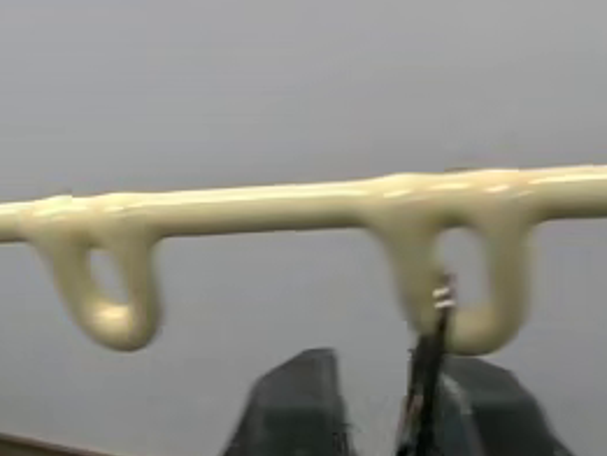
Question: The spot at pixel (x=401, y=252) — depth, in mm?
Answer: Somewhere near 104 mm.

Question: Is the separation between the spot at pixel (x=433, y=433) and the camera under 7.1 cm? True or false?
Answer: false

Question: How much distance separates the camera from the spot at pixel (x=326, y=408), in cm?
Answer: Somewhere near 8.3 cm.

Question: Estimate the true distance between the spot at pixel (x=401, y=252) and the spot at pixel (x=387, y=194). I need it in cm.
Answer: I'd say 0.7 cm.

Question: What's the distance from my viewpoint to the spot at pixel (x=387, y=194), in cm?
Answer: Maybe 10.3 cm.

